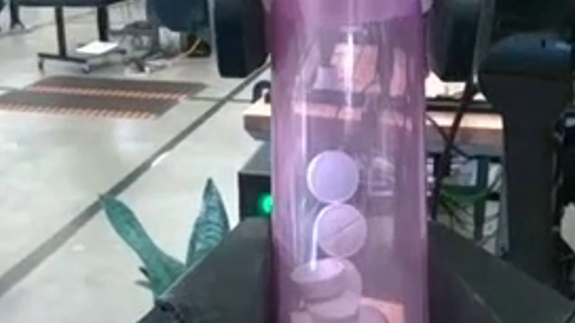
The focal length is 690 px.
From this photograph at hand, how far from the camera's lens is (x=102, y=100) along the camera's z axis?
504.4 cm

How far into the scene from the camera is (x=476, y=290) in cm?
8.0

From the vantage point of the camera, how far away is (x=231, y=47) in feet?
0.398

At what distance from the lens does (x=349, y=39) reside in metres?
0.097

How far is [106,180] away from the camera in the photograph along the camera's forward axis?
3.617 meters

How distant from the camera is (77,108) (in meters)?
4.873

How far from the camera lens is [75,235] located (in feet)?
9.863

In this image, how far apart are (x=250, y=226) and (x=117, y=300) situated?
100.05 inches

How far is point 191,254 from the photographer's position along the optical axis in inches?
23.90

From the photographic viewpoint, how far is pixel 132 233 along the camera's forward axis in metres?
0.635

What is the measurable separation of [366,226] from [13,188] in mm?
3683

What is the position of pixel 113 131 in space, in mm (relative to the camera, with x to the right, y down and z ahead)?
(-1101, -191, 4329)

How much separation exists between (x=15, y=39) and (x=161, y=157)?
3.409 metres

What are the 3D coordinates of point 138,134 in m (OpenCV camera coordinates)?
(-0.940, -0.177, 4.326)

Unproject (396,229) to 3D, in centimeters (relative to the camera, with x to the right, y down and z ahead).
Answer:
(1.5, 0.9, 9.3)
